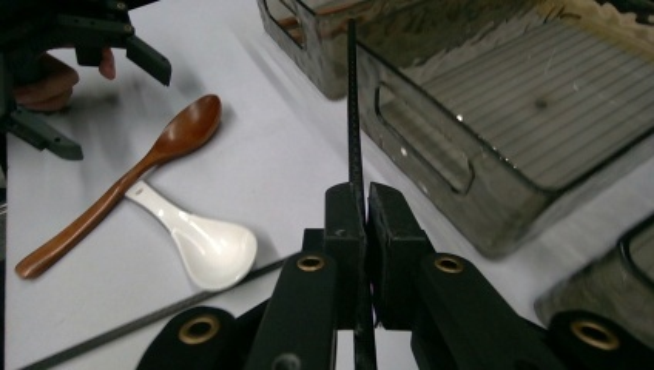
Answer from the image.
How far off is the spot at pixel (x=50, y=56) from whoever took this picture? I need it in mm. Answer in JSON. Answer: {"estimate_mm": 297}
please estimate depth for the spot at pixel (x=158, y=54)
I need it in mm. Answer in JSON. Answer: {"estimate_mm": 273}
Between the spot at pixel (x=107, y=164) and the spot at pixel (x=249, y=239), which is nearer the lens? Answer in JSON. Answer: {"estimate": "spot at pixel (x=249, y=239)"}
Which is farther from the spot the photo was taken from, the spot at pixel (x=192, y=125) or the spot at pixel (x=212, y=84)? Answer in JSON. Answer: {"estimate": "spot at pixel (x=212, y=84)"}
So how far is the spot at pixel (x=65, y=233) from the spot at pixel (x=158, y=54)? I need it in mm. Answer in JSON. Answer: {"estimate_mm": 153}
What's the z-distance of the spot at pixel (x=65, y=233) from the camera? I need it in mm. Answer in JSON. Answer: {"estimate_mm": 234}
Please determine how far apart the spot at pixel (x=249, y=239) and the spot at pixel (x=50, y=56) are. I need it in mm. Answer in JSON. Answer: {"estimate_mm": 265}
